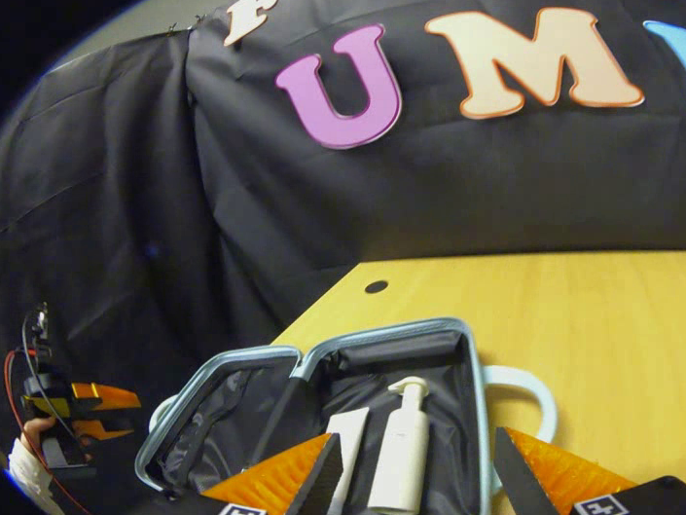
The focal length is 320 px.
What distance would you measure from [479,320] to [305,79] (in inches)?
28.71

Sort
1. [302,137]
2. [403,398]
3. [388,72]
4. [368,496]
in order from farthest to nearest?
1. [302,137]
2. [388,72]
3. [403,398]
4. [368,496]

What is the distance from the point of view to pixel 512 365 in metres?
0.351

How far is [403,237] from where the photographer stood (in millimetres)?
735

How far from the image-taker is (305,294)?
3.223 ft

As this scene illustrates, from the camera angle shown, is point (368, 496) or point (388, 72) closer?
point (368, 496)

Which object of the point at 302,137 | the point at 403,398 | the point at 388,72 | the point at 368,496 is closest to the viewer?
the point at 368,496

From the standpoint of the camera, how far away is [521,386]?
0.849ft

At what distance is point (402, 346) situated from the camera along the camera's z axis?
400 mm

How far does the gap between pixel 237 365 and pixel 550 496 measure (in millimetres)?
526

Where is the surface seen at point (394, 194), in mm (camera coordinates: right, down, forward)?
(111, -165, 686)

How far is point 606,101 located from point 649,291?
426 millimetres

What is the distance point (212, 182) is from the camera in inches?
37.43

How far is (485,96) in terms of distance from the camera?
48.9cm

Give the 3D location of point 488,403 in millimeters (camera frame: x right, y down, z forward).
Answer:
(172, 201, 306)

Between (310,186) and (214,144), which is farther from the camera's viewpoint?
(214,144)

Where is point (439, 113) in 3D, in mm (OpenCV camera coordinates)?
(172, -342, 549)

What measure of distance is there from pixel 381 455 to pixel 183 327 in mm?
954

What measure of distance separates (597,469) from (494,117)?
0.633 m

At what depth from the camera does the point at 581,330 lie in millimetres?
348

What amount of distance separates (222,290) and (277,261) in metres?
0.273

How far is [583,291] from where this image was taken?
16.79 inches

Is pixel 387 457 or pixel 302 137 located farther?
pixel 302 137
